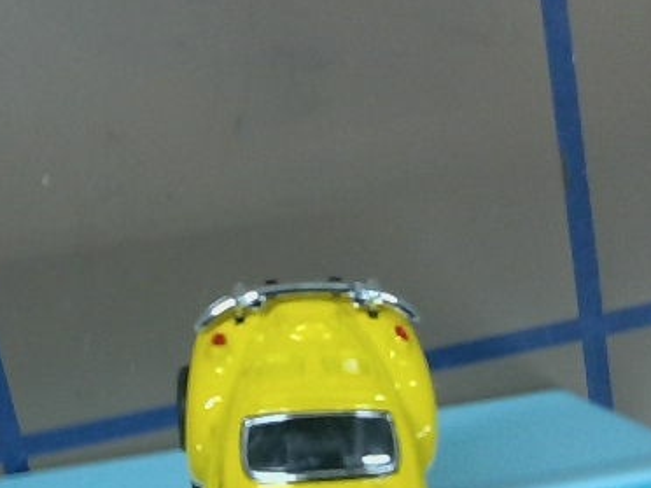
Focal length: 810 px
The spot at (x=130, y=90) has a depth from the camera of 30 centimetres.
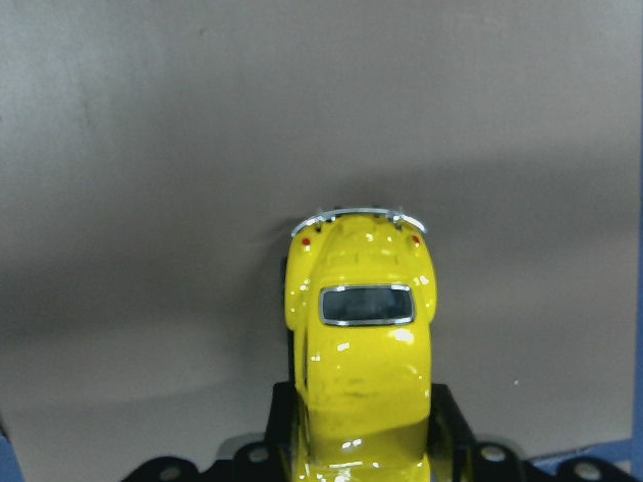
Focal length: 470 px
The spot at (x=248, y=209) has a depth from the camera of 16 centimetres.
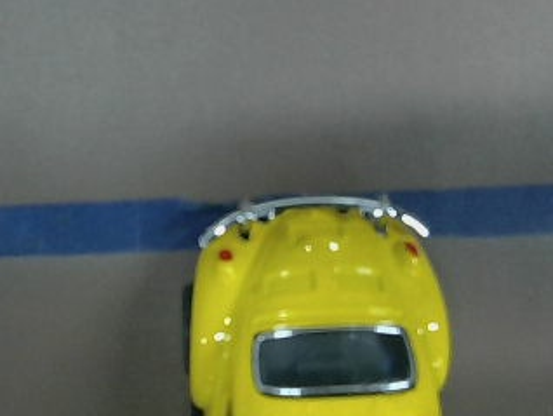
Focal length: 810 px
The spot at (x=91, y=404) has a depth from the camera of 16 centimetres.
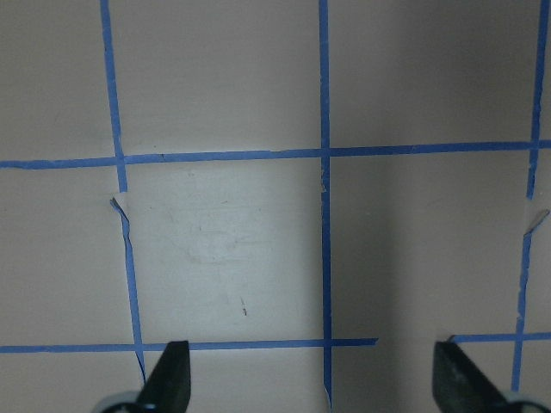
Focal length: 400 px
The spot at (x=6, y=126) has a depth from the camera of 47 centimetres.
